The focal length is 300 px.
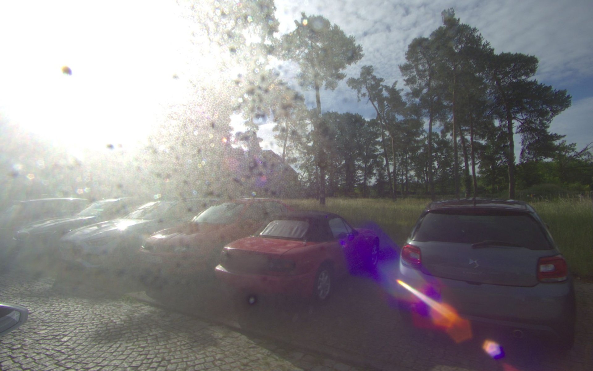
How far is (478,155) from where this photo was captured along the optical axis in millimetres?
48755

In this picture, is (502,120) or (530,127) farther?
(502,120)

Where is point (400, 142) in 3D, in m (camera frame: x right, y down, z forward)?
(18.71, -8.32, 54.62)

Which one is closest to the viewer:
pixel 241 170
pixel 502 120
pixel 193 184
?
pixel 241 170

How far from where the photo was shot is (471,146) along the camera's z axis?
46.6 metres

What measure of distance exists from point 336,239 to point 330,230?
22cm

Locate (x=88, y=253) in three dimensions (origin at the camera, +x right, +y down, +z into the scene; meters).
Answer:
(-4.16, 1.18, 6.04)

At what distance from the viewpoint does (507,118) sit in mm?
37036

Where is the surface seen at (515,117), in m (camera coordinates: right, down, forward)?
(27.87, -8.97, 38.60)

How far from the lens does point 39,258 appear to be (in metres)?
7.93

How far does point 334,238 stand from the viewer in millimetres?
4724

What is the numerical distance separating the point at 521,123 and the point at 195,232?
45.6m

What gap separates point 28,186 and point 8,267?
90.3m

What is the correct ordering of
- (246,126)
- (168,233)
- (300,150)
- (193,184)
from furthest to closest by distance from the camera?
(300,150) → (193,184) → (246,126) → (168,233)

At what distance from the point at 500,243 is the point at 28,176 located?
99.3 meters

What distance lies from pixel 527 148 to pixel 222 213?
147ft

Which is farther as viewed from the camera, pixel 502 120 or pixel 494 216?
pixel 502 120

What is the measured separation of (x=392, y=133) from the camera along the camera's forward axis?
181ft

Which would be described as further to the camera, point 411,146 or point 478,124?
point 411,146

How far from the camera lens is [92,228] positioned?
6.74m

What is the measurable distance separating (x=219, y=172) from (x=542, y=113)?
40.8 meters

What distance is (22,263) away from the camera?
7.31 m

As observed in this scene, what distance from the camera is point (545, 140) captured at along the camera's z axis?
3649 cm
